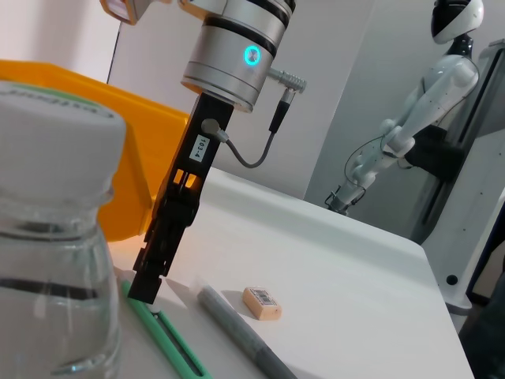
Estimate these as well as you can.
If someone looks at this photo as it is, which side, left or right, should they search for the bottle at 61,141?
left

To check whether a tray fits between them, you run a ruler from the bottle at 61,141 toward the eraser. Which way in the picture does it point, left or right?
right

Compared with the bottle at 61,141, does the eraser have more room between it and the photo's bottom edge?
no

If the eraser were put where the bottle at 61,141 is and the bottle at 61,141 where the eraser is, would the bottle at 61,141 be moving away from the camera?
yes

